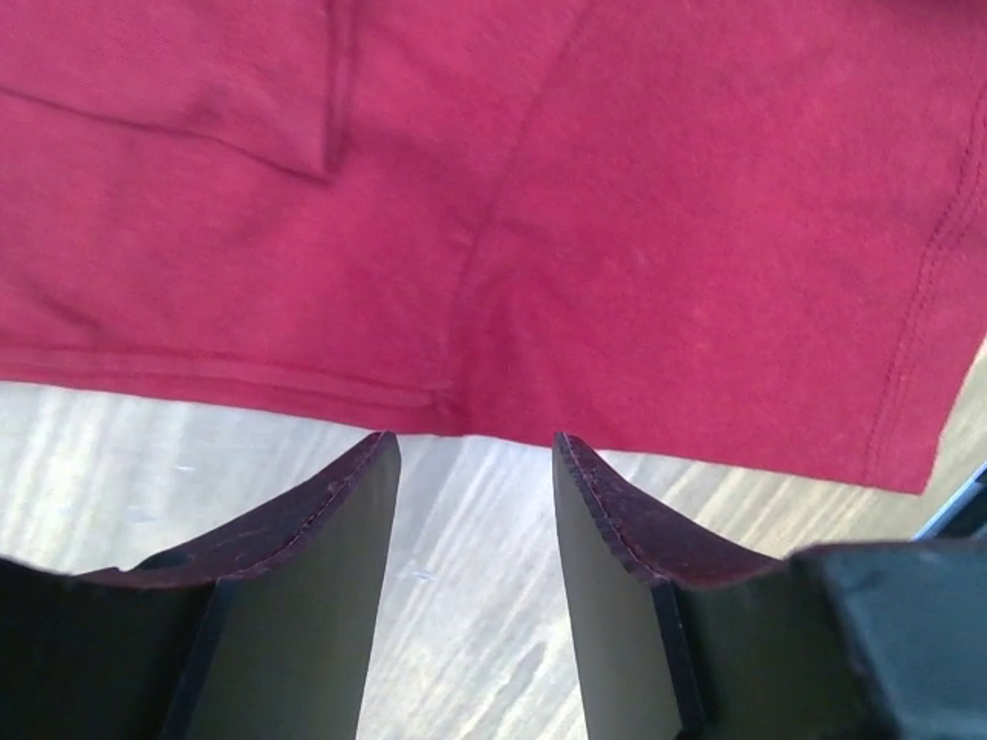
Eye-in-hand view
Which way should I jog the tool to line it up with the crimson cloth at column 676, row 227, left or right?
Answer: right
Please estimate how far the crimson cloth lies ahead of the gripper tips along its pointing axis. Answer in centimeters.
Answer: 6.7
